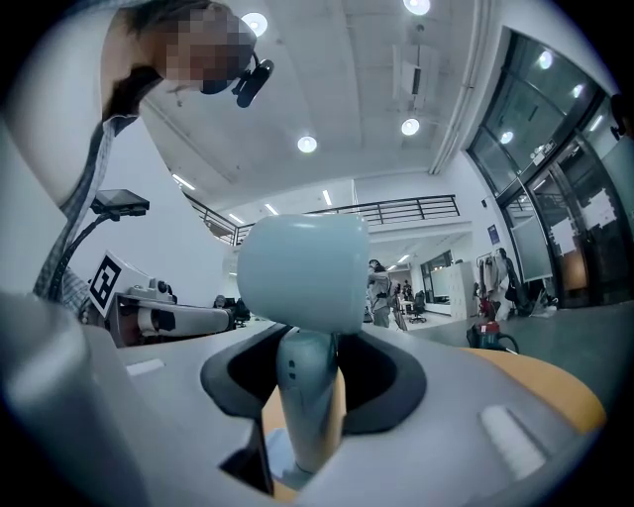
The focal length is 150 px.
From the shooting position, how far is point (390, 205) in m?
3.451

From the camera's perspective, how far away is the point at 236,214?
18.937 feet

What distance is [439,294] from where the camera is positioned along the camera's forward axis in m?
4.042

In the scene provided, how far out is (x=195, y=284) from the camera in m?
1.634

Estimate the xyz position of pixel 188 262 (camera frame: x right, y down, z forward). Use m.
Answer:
(-1.643, 0.142, 1.566)

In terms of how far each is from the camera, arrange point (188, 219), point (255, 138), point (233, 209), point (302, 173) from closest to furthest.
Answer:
point (188, 219)
point (255, 138)
point (302, 173)
point (233, 209)

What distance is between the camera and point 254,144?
3.246 metres

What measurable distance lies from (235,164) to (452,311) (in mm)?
7151

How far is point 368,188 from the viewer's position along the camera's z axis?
377.4cm

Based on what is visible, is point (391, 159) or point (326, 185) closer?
point (391, 159)

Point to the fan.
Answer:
[302,269]

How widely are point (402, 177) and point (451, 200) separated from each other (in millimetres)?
1415

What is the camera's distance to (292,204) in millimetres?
5457

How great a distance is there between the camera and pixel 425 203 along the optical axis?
317.7 centimetres

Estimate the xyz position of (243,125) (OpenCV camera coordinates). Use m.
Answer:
(-1.768, -3.020, 2.719)

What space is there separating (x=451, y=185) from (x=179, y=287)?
567.2 cm

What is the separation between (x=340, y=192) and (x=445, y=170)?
3243mm

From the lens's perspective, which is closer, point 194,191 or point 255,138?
point 255,138
